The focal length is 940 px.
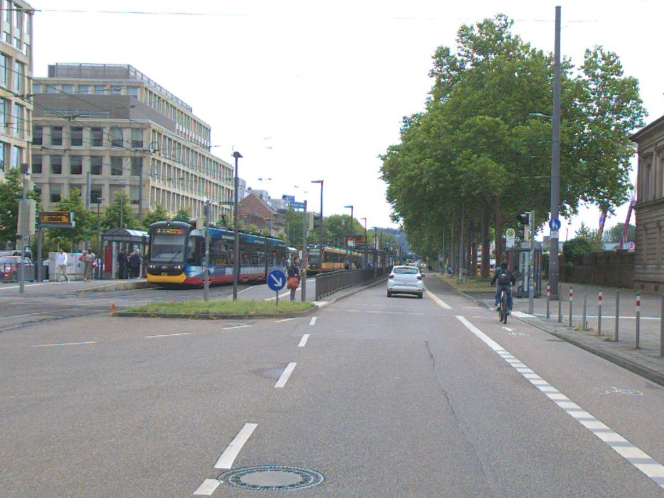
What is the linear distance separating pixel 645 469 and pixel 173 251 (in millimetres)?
44116

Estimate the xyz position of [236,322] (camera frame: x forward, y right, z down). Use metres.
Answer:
(24.73, -2.47, 1.82)

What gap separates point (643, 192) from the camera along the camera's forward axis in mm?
59171

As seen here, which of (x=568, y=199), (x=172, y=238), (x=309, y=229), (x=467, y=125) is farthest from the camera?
(x=568, y=199)

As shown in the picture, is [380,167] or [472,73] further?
[380,167]

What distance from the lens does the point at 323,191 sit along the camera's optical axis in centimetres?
3915

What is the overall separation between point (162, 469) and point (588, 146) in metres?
58.4

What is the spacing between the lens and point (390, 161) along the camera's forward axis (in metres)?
67.3

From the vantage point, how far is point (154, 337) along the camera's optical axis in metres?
19.3

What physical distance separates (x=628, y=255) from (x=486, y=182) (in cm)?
1267

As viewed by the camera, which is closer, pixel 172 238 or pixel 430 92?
pixel 172 238

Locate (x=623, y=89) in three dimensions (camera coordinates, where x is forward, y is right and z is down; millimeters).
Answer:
(62465, 19759, -10365)

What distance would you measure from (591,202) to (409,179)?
16.9 meters

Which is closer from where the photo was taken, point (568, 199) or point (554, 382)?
point (554, 382)

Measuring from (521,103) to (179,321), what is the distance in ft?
144

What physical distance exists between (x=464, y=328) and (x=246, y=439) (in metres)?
16.7

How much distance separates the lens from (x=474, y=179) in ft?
193

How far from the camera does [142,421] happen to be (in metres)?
9.47

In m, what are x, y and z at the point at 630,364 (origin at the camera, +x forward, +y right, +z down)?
(15.86, 5.15, 1.90)

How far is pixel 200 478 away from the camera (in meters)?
6.90

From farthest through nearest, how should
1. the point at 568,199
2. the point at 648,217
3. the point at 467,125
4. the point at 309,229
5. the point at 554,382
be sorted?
the point at 568,199
the point at 467,125
the point at 648,217
the point at 309,229
the point at 554,382

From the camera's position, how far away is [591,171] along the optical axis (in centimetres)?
6562

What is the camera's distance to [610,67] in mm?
63767
